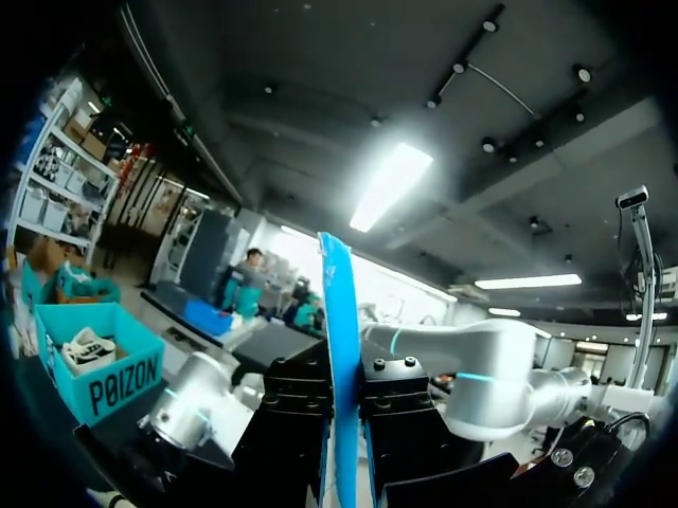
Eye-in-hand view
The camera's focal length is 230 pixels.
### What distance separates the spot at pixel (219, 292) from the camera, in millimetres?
1705 millimetres

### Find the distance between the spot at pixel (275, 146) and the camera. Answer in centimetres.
309 centimetres

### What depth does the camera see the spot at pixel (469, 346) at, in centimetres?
26 centimetres

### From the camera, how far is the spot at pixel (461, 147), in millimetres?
1905 millimetres

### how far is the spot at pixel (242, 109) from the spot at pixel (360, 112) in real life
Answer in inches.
71 inches

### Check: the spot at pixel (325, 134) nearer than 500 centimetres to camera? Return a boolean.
True

